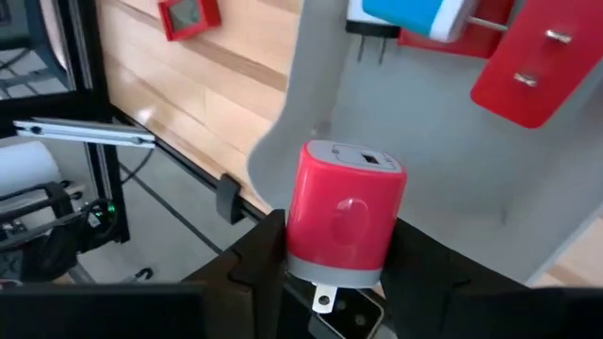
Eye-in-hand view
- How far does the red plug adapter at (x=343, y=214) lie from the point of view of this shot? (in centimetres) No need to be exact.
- 8cm
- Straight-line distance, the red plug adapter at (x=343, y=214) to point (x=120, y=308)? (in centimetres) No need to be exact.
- 6cm
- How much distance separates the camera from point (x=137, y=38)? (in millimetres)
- 342mm
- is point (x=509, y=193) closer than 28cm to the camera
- yes
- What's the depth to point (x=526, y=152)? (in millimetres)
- 158mm
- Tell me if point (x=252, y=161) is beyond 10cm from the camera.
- yes
